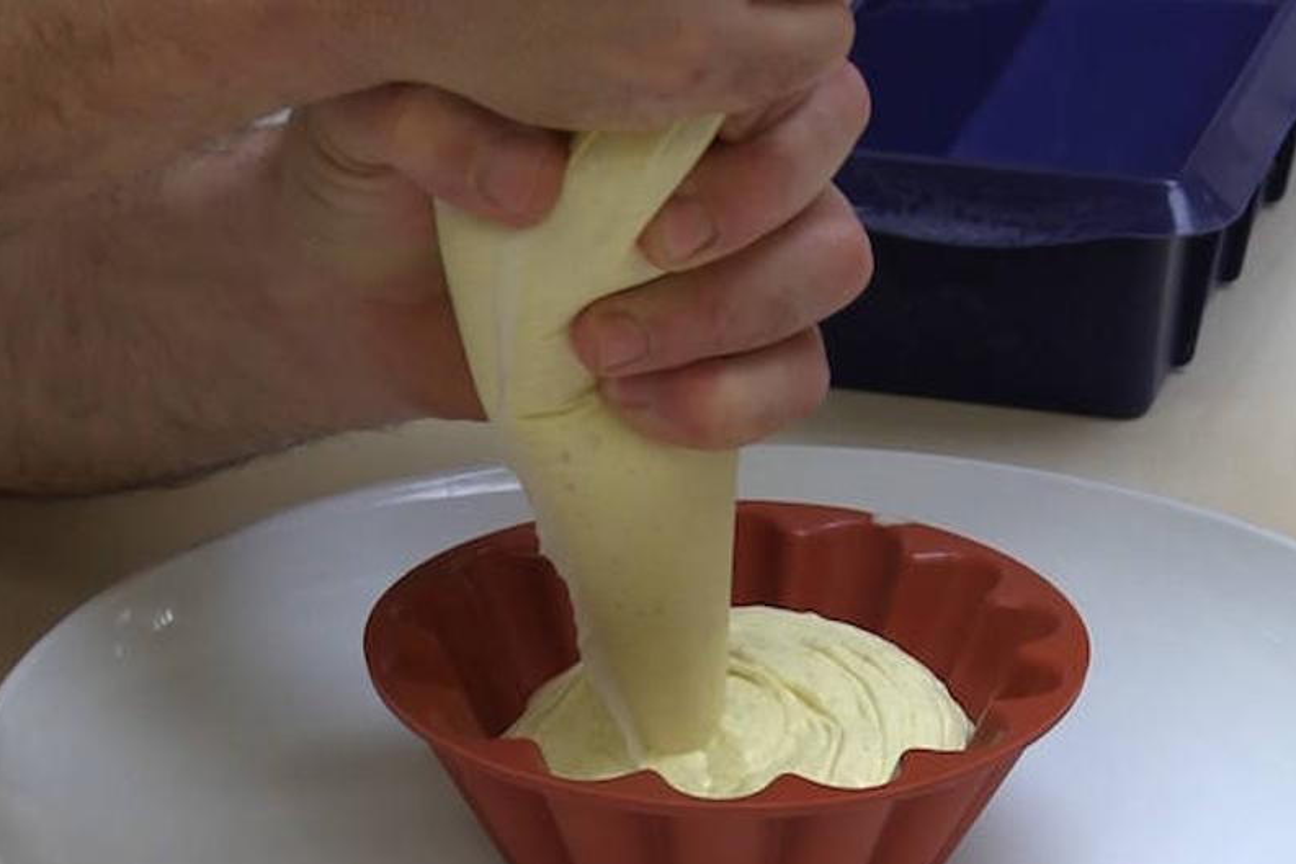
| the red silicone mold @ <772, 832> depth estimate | 52.4 centimetres |
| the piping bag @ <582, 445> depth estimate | 54.8 centimetres |
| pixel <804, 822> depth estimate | 52.2 centimetres |
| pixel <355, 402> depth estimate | 67.9 centimetres |
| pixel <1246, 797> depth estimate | 58.4 centimetres |
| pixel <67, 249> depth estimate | 70.8 centimetres |
